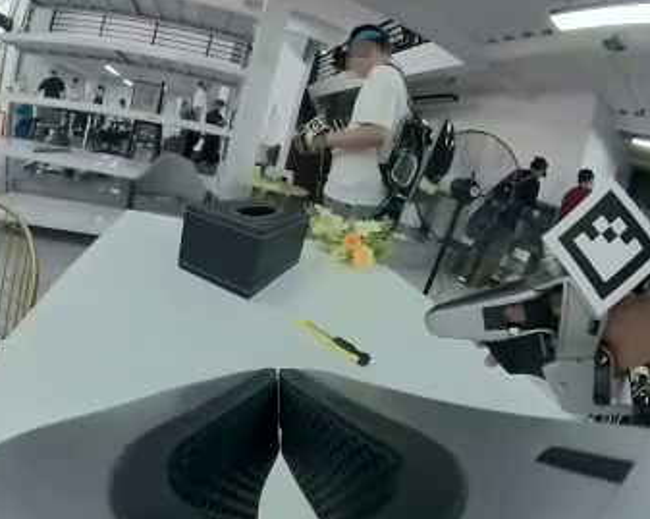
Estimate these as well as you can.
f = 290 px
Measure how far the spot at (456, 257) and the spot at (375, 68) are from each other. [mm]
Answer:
3431 millimetres
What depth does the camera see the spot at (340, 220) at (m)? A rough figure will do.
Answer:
0.65 metres
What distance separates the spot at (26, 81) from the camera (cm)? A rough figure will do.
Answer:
129 centimetres
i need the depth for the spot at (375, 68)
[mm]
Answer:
1147 millimetres
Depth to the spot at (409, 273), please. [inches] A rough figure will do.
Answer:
142 inches
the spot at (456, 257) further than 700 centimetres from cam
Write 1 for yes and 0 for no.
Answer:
0
